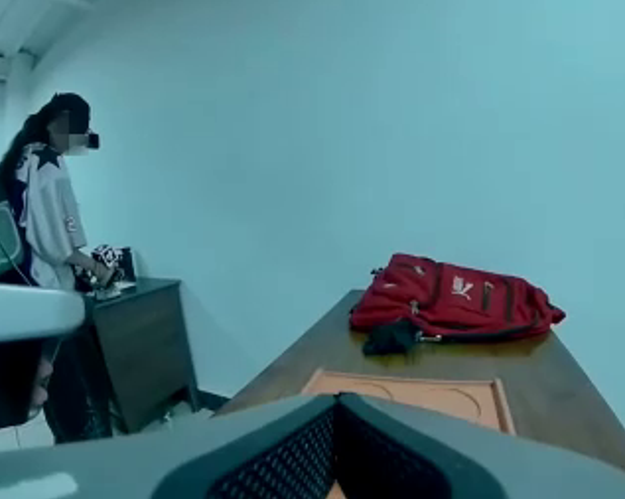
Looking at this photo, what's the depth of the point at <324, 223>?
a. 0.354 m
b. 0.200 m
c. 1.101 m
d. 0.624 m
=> c
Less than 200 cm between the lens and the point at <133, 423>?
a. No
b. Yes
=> b
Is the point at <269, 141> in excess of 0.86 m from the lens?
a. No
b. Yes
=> b
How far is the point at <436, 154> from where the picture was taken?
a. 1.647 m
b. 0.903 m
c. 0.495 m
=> b
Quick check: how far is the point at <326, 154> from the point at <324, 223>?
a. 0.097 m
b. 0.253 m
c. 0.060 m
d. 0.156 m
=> b
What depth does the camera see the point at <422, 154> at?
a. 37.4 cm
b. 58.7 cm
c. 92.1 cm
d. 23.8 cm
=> c
